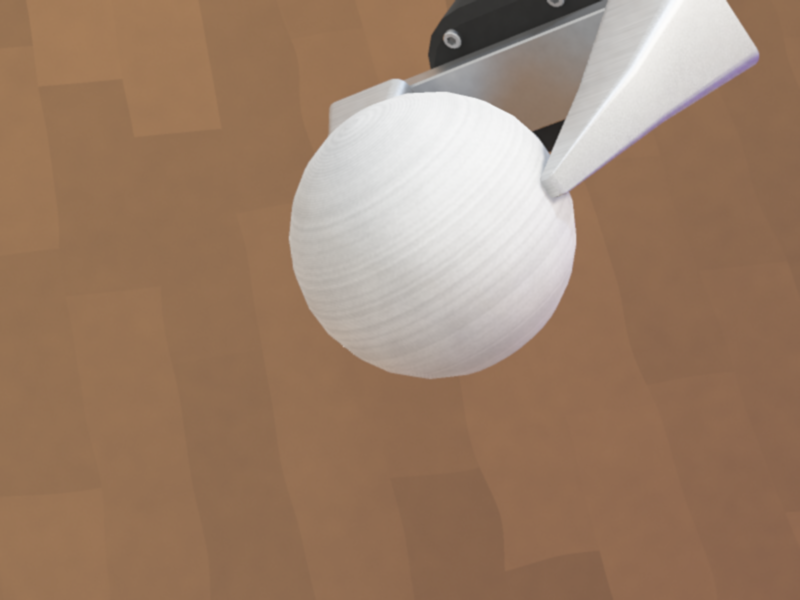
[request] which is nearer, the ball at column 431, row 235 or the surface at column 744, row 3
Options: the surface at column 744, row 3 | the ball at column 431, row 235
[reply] the ball at column 431, row 235
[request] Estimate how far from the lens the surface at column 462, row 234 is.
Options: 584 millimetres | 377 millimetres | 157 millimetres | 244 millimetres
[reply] 584 millimetres
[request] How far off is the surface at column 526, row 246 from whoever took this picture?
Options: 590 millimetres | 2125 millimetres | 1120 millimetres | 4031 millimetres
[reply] 590 millimetres
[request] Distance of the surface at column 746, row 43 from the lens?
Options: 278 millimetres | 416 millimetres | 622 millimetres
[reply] 622 millimetres
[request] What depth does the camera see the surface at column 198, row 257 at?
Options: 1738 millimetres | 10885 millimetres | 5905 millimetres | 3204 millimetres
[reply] 1738 millimetres
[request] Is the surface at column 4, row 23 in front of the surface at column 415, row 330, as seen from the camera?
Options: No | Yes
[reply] No
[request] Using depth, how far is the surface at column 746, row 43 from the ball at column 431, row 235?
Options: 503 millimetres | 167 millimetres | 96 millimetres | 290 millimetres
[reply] 96 millimetres
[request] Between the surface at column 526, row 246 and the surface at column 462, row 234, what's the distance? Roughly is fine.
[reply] 16 millimetres
